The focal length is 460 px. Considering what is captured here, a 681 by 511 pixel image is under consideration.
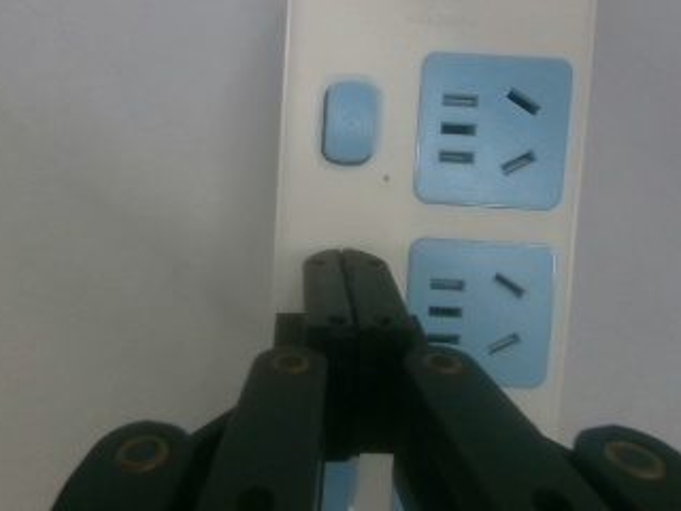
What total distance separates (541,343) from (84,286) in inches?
4.98

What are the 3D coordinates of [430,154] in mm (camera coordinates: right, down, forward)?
(20, -23, 108)

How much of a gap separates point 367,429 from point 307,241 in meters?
0.045

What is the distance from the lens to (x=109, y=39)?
0.422ft

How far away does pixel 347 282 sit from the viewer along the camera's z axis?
0.084m

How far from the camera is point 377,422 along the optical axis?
3.09 inches

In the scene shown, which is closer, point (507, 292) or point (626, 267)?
point (507, 292)

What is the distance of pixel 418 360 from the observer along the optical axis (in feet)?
0.239

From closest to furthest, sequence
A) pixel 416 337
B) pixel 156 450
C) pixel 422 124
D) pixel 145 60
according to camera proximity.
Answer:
pixel 156 450 < pixel 416 337 < pixel 422 124 < pixel 145 60

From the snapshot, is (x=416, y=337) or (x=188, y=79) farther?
(x=188, y=79)

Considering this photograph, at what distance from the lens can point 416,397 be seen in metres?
0.068

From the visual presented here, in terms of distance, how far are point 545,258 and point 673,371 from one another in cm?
7.3

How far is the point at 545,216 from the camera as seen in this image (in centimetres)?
11.1

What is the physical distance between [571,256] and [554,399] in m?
0.034

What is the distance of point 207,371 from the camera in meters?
0.138

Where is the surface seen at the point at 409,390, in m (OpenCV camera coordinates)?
(0.010, 0.020, 0.070)

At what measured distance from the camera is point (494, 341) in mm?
112

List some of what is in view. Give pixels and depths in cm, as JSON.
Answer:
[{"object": "blue socket", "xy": [484, 309], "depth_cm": 11.1}, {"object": "power strip", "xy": [307, 160], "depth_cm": 10.6}, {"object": "blue switch button", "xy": [350, 122], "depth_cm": 10.5}]
